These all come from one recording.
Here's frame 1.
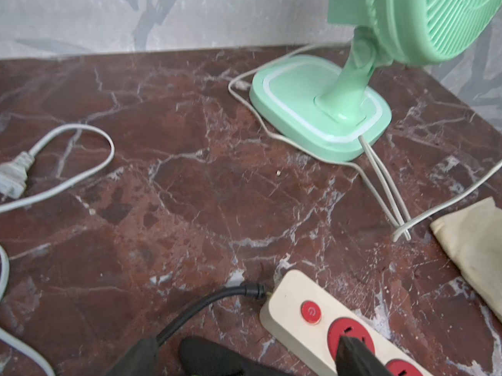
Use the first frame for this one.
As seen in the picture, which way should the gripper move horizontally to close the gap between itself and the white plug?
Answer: left
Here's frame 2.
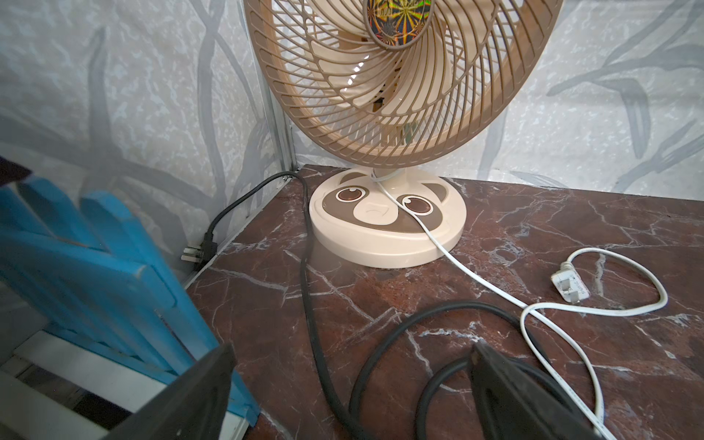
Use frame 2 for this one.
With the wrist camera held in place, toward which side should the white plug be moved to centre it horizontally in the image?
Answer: left
